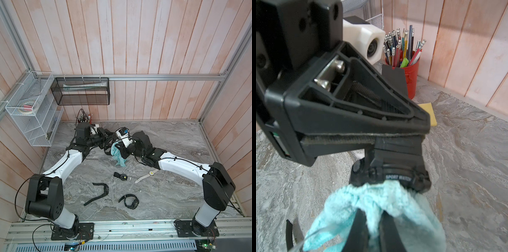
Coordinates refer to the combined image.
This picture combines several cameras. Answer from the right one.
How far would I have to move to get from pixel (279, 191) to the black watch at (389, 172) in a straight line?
36.7 cm
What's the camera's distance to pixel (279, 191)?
32.2 cm
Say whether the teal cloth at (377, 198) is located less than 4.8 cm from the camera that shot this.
no
